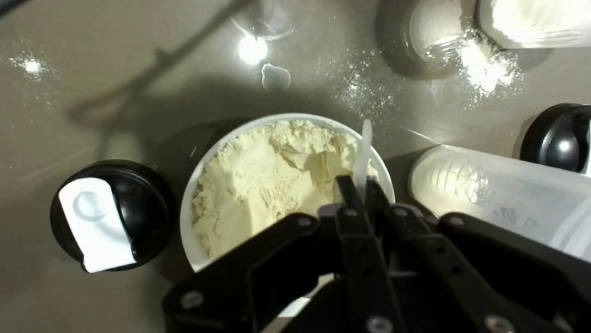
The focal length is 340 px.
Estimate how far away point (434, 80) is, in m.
0.320
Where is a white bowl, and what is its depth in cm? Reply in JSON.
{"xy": [195, 253], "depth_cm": 24.8}
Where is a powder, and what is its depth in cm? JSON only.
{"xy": [268, 177], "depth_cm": 28.4}
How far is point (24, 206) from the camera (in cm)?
28.2
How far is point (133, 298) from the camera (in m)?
0.319
